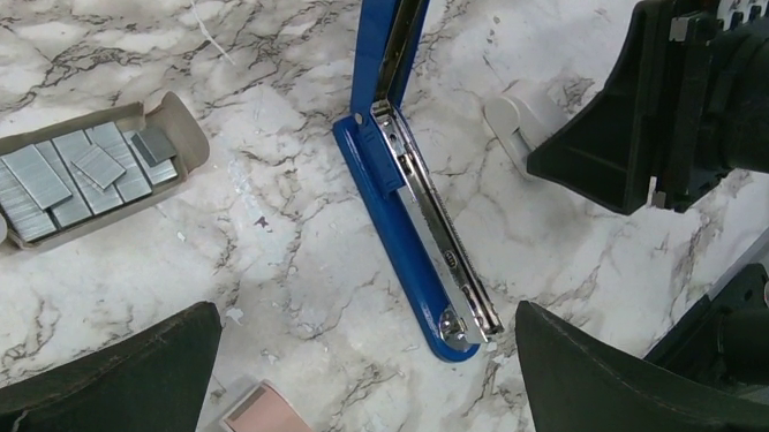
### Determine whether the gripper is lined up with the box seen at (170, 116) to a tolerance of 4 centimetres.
no

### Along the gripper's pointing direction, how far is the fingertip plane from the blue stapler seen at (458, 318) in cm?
6.9

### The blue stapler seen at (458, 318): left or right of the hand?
right

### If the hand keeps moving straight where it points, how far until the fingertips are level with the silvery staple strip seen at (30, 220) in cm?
5.4

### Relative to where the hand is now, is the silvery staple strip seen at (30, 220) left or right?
left

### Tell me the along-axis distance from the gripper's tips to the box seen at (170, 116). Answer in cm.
10.5

